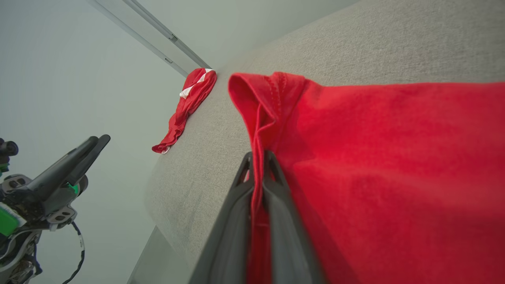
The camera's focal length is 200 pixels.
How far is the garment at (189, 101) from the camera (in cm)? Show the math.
Actual span ~ 25.7 cm
Edges: (165, 153), (206, 68)
Apparent span = sqrt((206 - 165)**2 + (153 - 68)**2) = 94 px
Distance = focal length * actual span / apparent span = 200 * 25.7 / 94 = 54.7 cm
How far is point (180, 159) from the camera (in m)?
0.405
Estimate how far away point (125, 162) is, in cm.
75.7
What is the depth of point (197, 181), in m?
0.321
